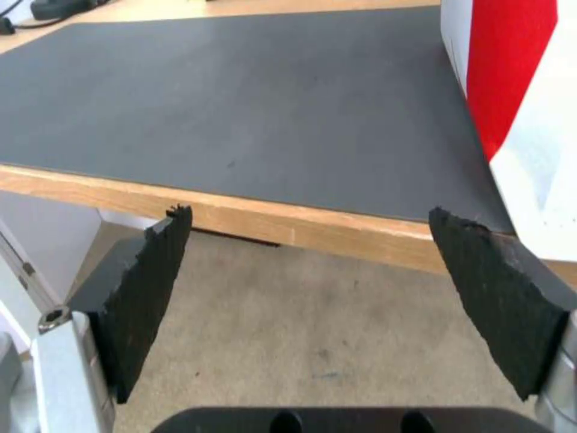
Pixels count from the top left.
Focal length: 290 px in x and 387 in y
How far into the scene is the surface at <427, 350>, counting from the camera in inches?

36.6

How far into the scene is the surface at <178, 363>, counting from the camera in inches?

38.9

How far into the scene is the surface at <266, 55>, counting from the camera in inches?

16.0

